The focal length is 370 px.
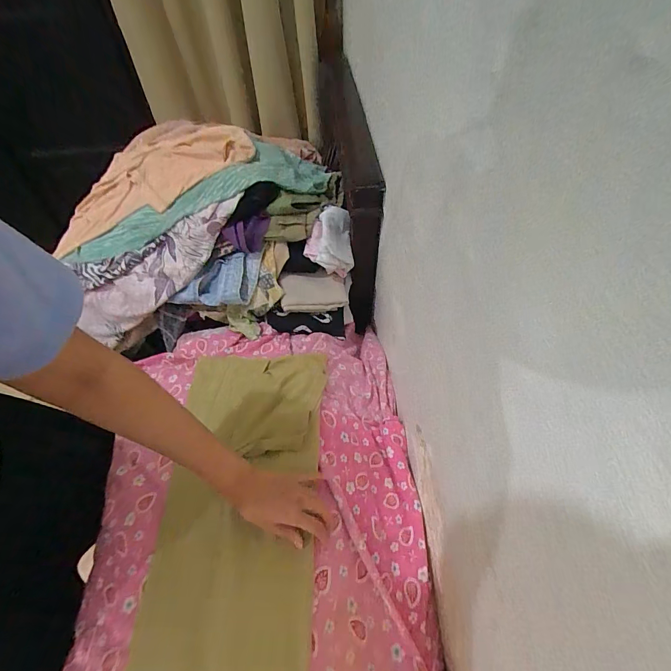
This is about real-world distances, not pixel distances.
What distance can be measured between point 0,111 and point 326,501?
4.628ft

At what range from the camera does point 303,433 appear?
1.791 feet

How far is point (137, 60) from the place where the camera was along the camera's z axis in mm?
1188

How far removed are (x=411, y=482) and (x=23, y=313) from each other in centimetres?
54.7

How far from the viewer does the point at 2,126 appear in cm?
109.3

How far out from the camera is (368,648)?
443mm

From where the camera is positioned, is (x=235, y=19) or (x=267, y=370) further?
(x=235, y=19)

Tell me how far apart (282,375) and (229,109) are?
3.729 ft

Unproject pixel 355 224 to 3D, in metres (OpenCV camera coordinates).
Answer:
(0.040, -0.226, 0.751)

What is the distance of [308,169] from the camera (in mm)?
957

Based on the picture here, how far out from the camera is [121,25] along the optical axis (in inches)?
43.90

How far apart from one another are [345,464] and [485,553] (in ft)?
0.944

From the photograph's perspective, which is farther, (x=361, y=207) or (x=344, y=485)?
(x=361, y=207)

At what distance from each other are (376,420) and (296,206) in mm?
468

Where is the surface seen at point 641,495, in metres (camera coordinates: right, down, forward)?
(0.123, 0.064, 0.149)

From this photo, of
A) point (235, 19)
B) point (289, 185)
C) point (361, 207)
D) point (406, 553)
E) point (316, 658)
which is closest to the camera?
point (316, 658)

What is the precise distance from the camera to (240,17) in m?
1.052

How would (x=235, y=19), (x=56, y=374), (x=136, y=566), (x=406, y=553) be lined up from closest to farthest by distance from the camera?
(x=56, y=374)
(x=136, y=566)
(x=406, y=553)
(x=235, y=19)

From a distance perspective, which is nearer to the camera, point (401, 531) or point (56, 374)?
point (56, 374)

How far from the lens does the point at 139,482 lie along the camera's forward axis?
558mm

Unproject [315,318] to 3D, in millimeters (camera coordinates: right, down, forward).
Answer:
(-42, -35, 774)

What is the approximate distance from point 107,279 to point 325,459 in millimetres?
586

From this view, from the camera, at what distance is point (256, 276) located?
748 mm
